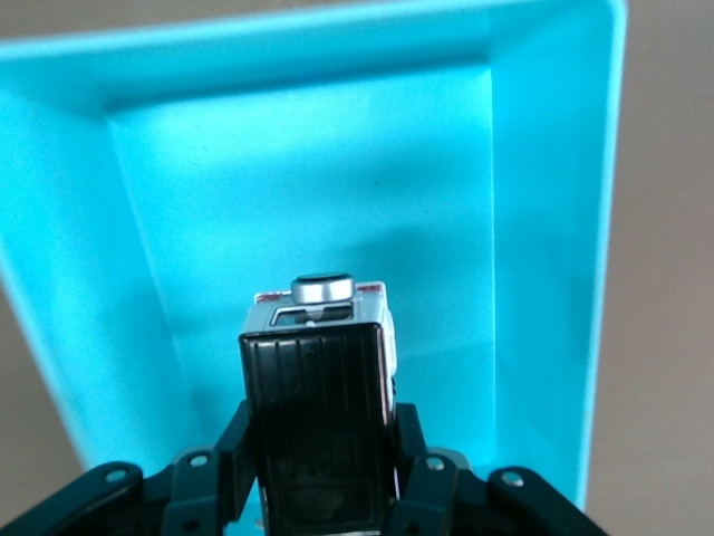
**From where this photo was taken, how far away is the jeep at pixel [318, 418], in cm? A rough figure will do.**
Around 13 cm.

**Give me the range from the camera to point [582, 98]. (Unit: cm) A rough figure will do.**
Around 18 cm.

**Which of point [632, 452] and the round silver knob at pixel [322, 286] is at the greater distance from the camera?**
Point [632, 452].

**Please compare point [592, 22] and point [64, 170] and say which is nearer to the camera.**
Point [592, 22].

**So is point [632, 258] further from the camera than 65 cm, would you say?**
No.

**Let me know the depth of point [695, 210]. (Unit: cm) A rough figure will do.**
Around 29 cm.

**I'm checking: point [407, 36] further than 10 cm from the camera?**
Yes.

